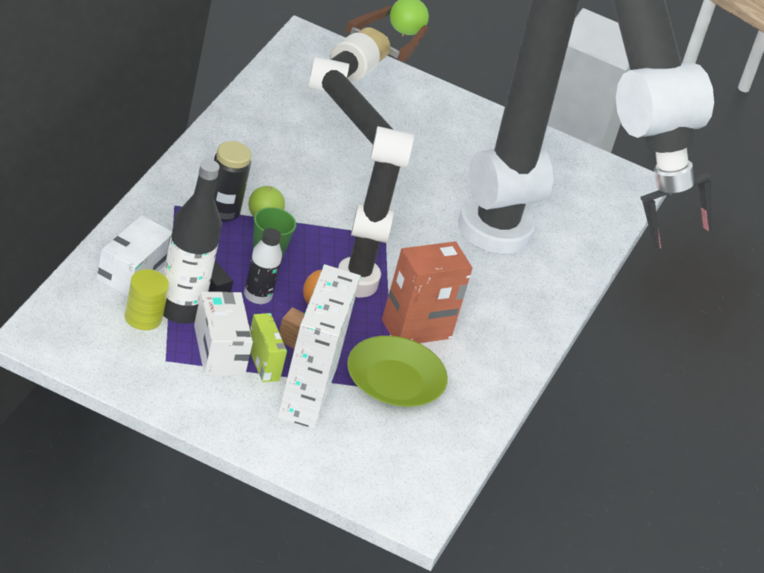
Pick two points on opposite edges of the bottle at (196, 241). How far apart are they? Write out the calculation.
Physical size ~ 7.6 cm
Edges: (170, 236), (217, 246)
Apparent size = sqrt((217 - 170)**2 + (246 - 236)**2) = 48 px
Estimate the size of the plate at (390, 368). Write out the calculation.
Physical size ~ 16.4 cm
Edges: (349, 355), (445, 387)
Apparent size = sqrt((445 - 349)**2 + (387 - 355)**2) = 101 px
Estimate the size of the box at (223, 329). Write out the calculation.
Physical size ~ 13.5 cm
Edges: (223, 292), (223, 374)
Apparent size = 374 - 292 = 82 px
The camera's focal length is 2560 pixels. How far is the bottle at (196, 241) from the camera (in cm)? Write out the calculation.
Depth = focal length * physical size / apparent size = 2560 * 7.6 / 48 = 405.3 cm
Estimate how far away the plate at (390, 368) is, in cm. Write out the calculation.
Depth = focal length * physical size / apparent size = 2560 * 16.4 / 101 = 415.7 cm
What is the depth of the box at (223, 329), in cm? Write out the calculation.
Depth = focal length * physical size / apparent size = 2560 * 13.5 / 82 = 421.5 cm
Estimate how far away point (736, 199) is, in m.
5.858
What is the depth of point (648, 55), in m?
3.852
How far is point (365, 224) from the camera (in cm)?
420.3
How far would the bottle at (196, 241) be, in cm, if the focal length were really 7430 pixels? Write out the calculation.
Depth = focal length * physical size / apparent size = 7430 * 7.6 / 48 = 1176.4 cm
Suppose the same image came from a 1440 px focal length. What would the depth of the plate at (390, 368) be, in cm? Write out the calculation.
Depth = focal length * physical size / apparent size = 1440 * 16.4 / 101 = 233.8 cm
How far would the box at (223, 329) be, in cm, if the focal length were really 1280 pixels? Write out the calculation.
Depth = focal length * physical size / apparent size = 1280 * 13.5 / 82 = 210.7 cm
